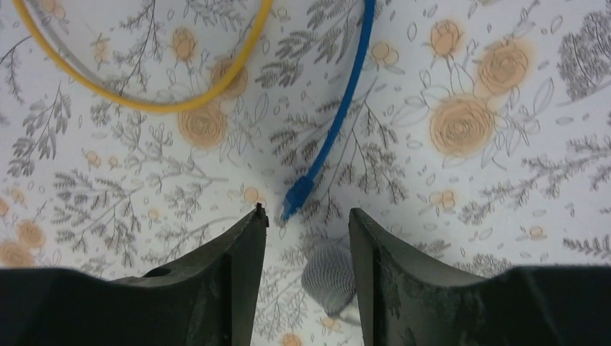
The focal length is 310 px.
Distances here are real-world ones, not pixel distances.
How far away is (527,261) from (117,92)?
32.9 cm

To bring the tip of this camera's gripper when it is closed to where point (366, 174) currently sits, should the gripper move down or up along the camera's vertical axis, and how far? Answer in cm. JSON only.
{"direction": "up", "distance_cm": 2.0}

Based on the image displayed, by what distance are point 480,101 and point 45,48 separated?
31.1 cm

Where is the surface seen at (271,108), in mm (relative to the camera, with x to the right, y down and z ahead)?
(-26, -48, 220)

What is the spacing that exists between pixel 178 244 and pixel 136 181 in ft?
0.212

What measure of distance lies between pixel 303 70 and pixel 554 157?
6.77 inches

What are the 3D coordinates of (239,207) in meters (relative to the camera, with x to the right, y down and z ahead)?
(-0.055, 0.024, 0.250)

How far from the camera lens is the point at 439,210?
22.2 cm

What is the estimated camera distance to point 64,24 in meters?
0.227

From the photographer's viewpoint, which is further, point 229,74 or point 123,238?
point 123,238

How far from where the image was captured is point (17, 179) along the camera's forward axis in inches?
11.06

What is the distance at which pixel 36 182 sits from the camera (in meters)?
0.278

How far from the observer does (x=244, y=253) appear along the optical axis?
0.341 feet

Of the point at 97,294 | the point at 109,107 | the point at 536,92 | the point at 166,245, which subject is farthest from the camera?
the point at 166,245

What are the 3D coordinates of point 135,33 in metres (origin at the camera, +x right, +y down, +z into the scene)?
(-0.124, -0.102, 0.220)

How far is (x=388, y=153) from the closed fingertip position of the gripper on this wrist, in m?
0.094

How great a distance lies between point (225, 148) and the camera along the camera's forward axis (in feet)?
0.774

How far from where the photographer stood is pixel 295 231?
0.813ft

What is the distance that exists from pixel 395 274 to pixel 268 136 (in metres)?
0.170

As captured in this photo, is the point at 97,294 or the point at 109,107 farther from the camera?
the point at 109,107

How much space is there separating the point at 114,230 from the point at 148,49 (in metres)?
0.163

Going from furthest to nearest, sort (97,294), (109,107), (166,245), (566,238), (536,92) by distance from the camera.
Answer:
(166,245) > (109,107) > (566,238) > (536,92) > (97,294)

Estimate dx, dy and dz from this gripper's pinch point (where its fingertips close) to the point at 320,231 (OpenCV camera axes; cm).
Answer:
(1.1, 2.4, 9.4)

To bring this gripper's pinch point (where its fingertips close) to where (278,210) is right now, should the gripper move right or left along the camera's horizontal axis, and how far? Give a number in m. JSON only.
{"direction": "left", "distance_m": 0.023}

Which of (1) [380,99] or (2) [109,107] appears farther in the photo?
(2) [109,107]

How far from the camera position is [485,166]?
20.8 centimetres

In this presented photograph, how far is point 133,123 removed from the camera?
0.243 metres
